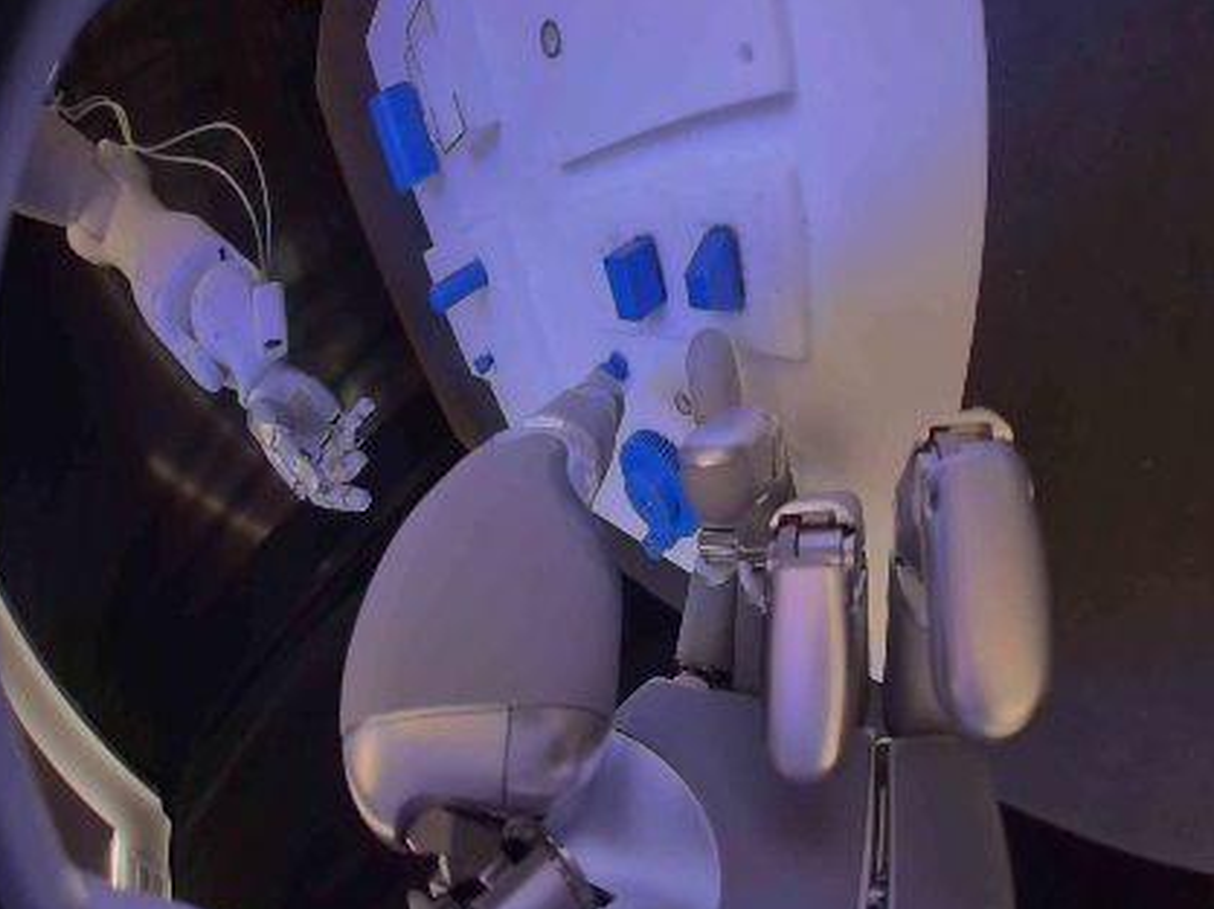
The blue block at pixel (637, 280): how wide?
2.0 centimeters

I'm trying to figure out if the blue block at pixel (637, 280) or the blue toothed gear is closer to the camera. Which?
the blue block

